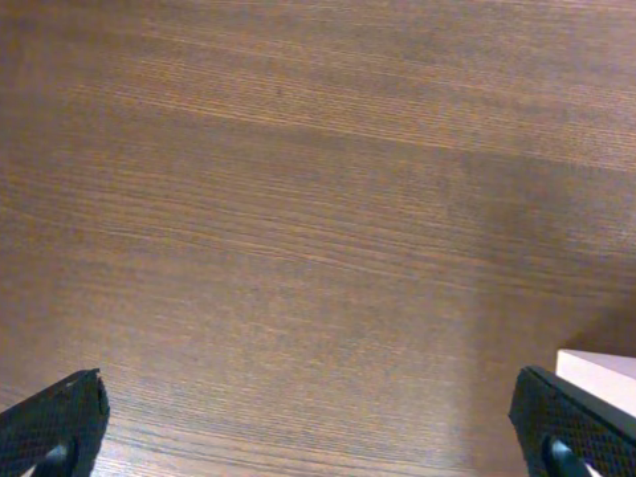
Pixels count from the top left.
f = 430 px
range the surface at column 456, row 72 to the surface at column 16, row 186 (m) = 0.378
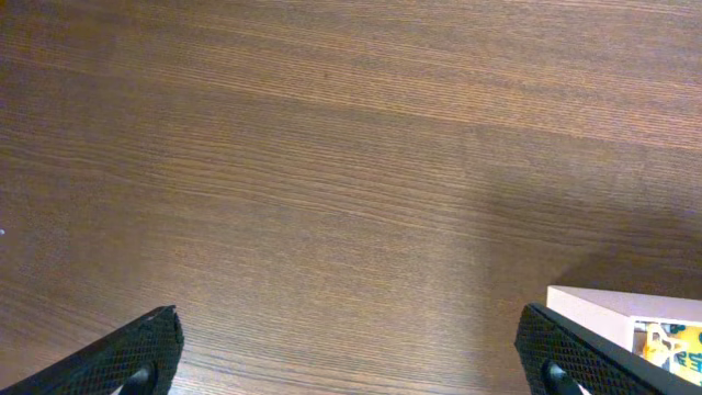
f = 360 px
range the surface at column 368, row 67 to the surface at column 94, row 199 (m) = 0.308
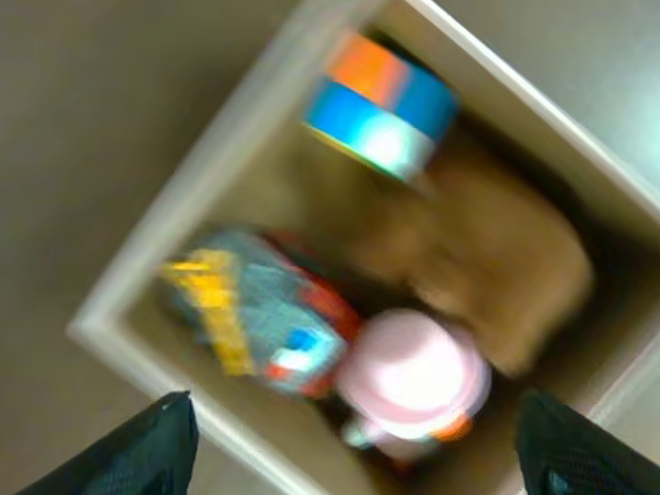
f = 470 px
range the surface at column 23, row 154 to the surface at column 351, row 213 (m) = 0.213
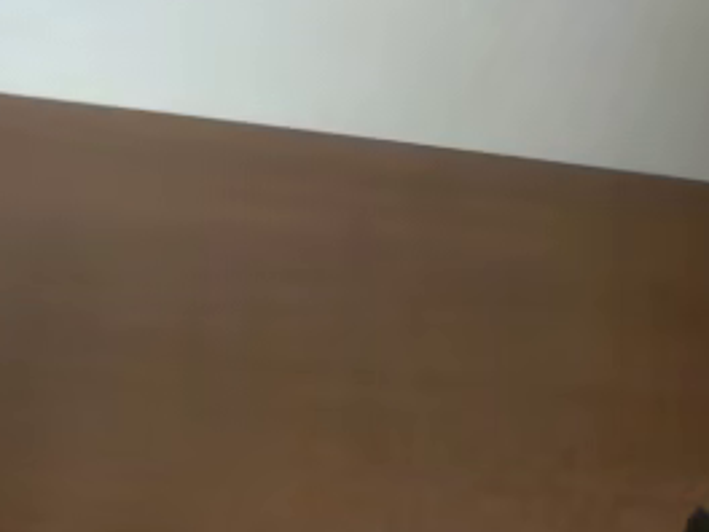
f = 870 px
range the surface at column 471, row 288 to the surface at column 511, row 350 (m) = 0.053
